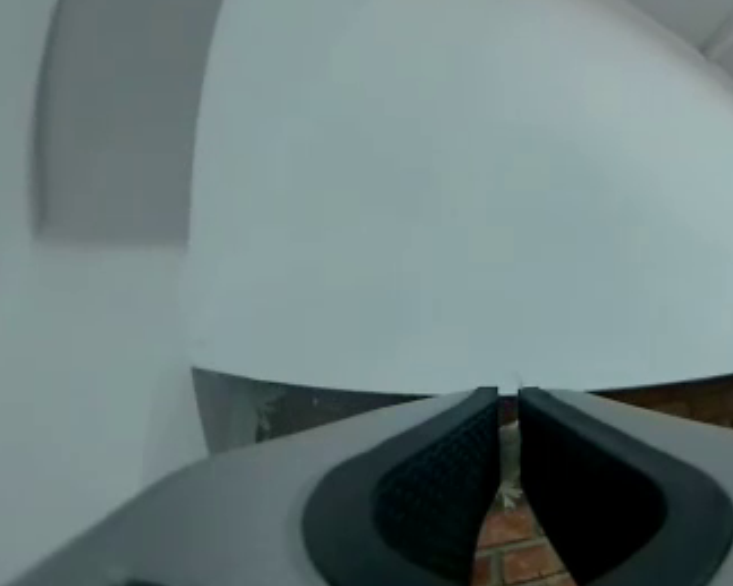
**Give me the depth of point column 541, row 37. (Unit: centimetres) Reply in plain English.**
Point column 541, row 37 is at a depth of 58.3 centimetres.

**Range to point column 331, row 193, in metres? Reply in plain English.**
The distance between the lens and point column 331, row 193 is 0.377 metres.

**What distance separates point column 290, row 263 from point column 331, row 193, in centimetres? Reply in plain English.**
The segment joining point column 290, row 263 and point column 331, row 193 has a length of 9.0 centimetres.

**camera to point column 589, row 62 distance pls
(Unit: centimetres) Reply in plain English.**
The z-distance from the camera to point column 589, row 62 is 58.5 centimetres.

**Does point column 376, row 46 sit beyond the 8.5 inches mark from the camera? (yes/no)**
yes

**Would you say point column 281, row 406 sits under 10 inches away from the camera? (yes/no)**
no

